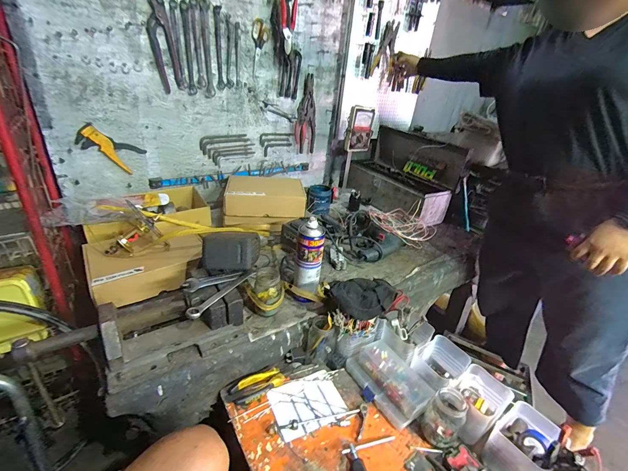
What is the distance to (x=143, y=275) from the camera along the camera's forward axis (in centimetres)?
71.1

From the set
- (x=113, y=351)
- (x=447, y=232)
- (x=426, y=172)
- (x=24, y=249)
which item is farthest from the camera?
(x=426, y=172)

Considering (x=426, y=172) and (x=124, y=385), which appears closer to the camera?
(x=124, y=385)

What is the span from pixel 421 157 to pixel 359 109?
385 mm

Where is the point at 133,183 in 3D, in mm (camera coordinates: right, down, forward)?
(-591, -170, 986)

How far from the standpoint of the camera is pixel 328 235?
1032mm

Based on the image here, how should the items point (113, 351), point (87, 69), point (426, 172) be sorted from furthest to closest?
1. point (426, 172)
2. point (87, 69)
3. point (113, 351)

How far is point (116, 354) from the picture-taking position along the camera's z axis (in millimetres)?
526

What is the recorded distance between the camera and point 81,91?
32.60 inches

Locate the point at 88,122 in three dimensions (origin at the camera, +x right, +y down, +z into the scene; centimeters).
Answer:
(-64.4, -32.2, 85.9)

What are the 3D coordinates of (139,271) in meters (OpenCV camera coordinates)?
(-0.412, 0.085, 0.712)

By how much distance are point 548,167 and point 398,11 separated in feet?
3.131

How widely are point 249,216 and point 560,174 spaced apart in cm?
86.7

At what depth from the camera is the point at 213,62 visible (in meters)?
0.969

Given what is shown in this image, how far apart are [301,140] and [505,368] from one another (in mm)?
1219

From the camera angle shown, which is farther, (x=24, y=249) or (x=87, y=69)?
(x=87, y=69)

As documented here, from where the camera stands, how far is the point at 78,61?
78.5cm

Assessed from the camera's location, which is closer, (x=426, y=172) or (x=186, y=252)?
(x=186, y=252)

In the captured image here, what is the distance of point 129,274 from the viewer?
0.703 meters

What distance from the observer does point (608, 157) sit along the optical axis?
66.7cm

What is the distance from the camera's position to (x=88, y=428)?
3.350 feet

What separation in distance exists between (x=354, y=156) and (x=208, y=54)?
84.3cm

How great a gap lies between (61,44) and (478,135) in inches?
55.04
